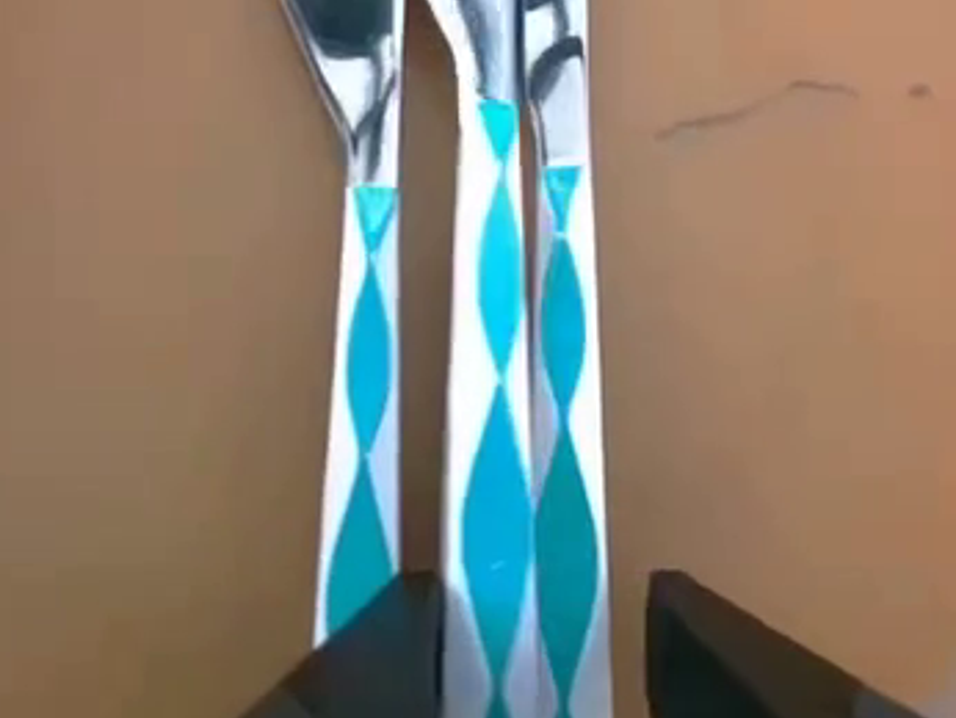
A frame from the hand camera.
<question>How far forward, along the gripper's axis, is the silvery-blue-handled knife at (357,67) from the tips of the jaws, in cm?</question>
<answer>Along the gripper's pointing direction, the silvery-blue-handled knife at (357,67) lies ahead of the fingertips by 2.5 cm.</answer>
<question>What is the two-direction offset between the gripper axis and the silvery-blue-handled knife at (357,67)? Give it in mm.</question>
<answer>In the gripper's own frame, pointing the fingers straight at the silvery-blue-handled knife at (357,67) calls for a shift of 22 mm to the left and 65 mm up.</answer>
